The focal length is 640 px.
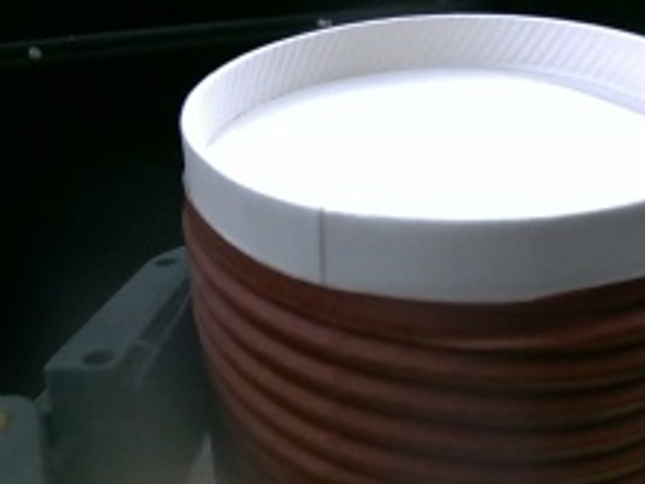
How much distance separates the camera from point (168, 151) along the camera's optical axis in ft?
4.191

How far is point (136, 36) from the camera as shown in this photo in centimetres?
119.2

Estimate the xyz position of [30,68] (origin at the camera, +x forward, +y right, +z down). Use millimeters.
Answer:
(1141, -494, -296)

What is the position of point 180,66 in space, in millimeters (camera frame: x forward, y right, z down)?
(1238, -265, -333)

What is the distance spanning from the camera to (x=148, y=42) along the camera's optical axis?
1202 millimetres

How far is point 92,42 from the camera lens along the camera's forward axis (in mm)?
1166

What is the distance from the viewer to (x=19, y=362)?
1.323m

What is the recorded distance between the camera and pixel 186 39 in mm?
1228

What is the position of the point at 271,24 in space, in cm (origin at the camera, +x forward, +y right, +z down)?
(128.6, -9.9, -43.3)

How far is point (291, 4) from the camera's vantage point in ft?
4.262

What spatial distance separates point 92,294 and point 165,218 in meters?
0.210

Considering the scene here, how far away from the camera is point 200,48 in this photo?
124.4cm

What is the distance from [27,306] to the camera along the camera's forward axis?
4.223 feet
